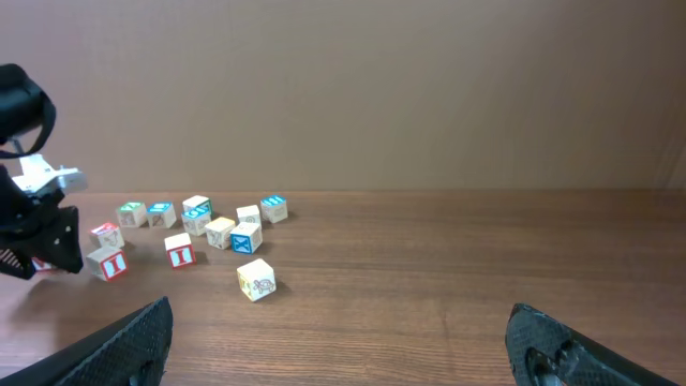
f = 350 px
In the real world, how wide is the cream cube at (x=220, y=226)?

3.6 cm

